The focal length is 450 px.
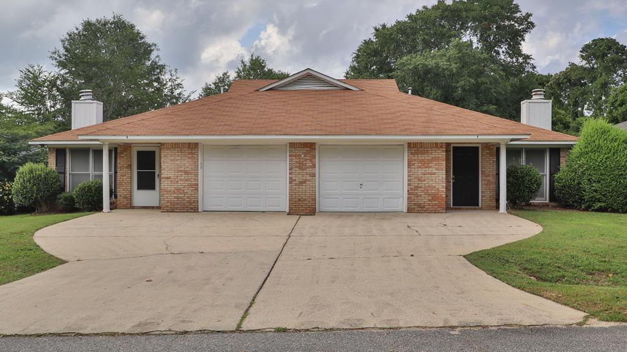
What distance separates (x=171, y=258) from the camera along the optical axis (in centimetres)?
779

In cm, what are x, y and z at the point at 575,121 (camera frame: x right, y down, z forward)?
(2199, -457, 3731)

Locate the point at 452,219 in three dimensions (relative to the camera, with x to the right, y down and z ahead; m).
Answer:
(3.85, 1.21, 12.35)

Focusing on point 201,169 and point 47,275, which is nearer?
point 47,275

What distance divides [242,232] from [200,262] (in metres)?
2.97

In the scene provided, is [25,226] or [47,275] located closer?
[47,275]

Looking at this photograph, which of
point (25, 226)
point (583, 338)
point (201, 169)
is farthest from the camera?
point (201, 169)

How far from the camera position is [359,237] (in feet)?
32.0

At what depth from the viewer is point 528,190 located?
48.0 ft

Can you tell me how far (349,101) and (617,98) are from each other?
26.7 m

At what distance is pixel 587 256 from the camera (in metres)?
7.56

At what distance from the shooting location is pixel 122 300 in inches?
213

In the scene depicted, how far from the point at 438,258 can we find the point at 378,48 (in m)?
31.0

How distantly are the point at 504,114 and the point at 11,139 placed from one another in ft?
100

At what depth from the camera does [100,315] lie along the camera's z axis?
486 cm

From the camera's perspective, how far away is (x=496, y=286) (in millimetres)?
5941

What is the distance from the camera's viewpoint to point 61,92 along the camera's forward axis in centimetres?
3712

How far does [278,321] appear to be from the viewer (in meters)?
4.66

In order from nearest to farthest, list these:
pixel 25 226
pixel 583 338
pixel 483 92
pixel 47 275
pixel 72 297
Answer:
pixel 583 338
pixel 72 297
pixel 47 275
pixel 25 226
pixel 483 92

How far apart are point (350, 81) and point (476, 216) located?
9.04 m

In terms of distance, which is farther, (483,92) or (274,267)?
(483,92)

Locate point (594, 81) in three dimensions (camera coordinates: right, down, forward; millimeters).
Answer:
(25161, -8506, 39906)

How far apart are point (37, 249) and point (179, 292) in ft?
14.9
